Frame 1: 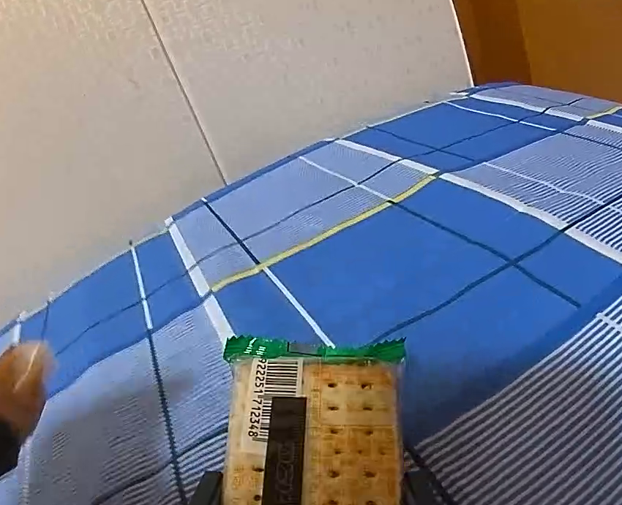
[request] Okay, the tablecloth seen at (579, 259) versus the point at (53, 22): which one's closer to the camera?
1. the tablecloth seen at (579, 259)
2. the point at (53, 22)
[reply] 1. the tablecloth seen at (579, 259)
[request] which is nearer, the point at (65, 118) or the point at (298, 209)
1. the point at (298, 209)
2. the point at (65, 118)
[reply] 1. the point at (298, 209)
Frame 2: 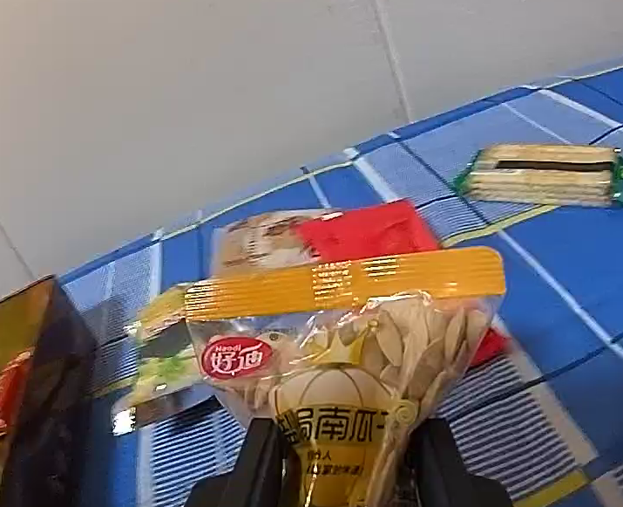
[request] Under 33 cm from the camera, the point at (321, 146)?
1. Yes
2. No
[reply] 2. No
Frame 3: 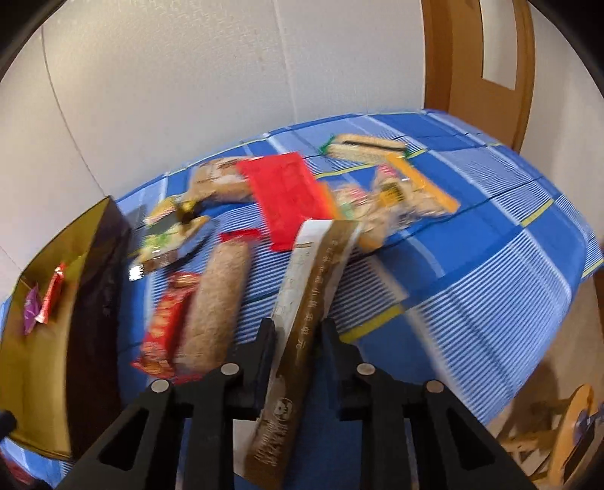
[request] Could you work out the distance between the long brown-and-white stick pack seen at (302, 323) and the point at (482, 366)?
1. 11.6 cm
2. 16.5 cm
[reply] 1. 11.6 cm
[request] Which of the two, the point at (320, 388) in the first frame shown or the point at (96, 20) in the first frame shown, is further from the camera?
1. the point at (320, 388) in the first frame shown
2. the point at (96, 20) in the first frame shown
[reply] 2. the point at (96, 20) in the first frame shown
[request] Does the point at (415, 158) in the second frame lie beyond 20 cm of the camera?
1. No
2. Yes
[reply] 2. Yes
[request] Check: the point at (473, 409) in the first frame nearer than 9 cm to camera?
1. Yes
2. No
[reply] 2. No
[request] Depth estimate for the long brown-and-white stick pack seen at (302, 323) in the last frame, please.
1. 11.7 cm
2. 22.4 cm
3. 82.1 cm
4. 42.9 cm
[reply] 1. 11.7 cm
